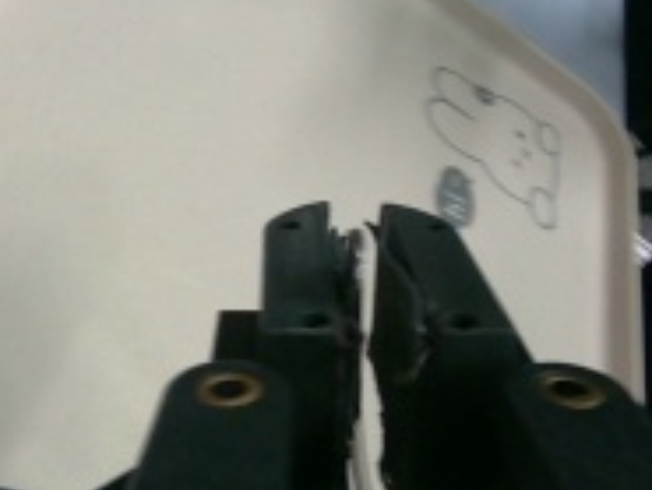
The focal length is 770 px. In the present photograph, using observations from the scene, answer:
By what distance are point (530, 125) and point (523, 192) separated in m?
0.04

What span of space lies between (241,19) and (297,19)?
28 mm

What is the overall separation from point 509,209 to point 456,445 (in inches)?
9.61

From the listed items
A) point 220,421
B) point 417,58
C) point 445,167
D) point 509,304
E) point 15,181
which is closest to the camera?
point 220,421

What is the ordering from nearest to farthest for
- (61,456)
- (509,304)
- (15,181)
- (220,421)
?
(220,421) < (61,456) < (15,181) < (509,304)

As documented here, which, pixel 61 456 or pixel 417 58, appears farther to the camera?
pixel 417 58

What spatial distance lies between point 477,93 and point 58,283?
0.716 feet

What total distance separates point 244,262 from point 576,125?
0.710ft

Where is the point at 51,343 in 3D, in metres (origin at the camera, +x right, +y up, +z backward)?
(-0.068, -0.024, -0.185)

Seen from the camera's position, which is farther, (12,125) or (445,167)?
(445,167)

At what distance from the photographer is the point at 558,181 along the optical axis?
347 millimetres

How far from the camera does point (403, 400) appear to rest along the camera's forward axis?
0.282 feet

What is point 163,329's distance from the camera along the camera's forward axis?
0.671 feet

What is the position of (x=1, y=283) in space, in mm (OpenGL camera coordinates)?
(-81, -10, -186)

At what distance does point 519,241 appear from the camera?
1.017ft

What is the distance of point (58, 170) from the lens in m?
0.21

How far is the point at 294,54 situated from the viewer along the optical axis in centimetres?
29.1

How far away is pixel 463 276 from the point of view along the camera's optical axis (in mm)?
93

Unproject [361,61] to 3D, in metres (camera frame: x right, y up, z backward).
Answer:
(0.014, 0.074, -0.312)

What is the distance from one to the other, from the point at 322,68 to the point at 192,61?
58mm

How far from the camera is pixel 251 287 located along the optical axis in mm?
227

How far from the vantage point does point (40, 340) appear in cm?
18.4

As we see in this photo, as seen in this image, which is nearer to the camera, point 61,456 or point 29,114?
point 61,456
